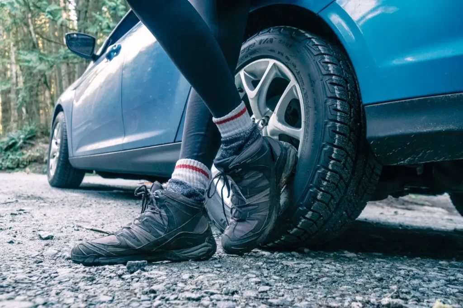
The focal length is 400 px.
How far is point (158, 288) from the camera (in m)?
0.919
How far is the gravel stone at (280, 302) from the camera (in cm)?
86.4
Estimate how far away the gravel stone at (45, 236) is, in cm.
146.4
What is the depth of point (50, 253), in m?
1.230
